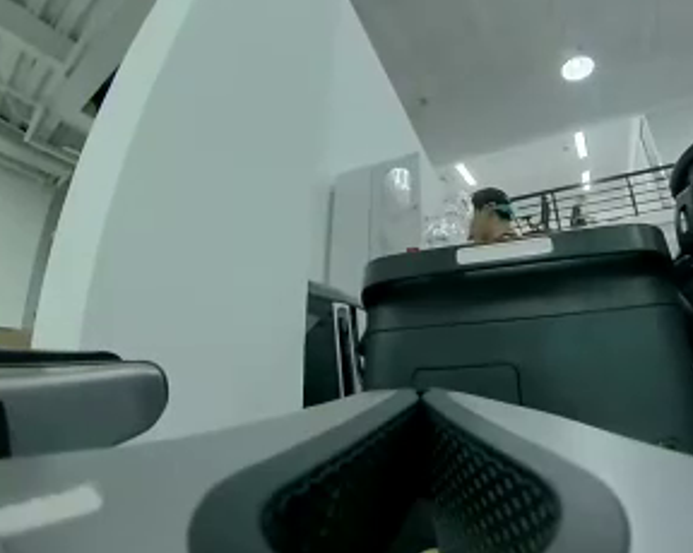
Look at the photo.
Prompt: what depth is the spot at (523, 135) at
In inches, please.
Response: About 237 in.

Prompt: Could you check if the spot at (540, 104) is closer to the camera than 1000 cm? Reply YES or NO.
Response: YES.

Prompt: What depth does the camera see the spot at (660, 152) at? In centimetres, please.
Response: The camera is 435 cm from the spot at (660, 152).

